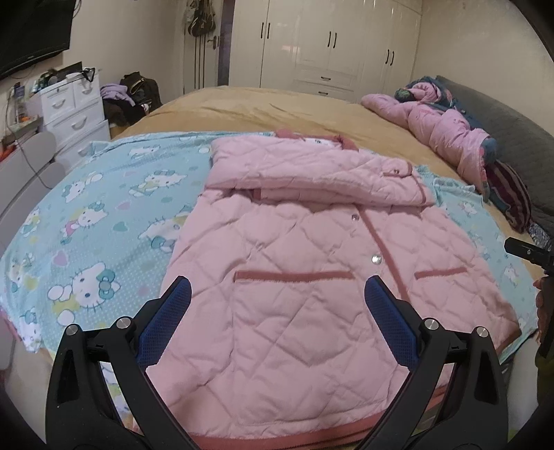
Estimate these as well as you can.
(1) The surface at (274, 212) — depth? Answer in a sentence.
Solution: The depth is 1.1 ft.
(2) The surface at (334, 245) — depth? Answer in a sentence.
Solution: The depth is 1.0 ft.
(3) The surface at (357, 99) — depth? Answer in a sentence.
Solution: The depth is 7.7 ft.
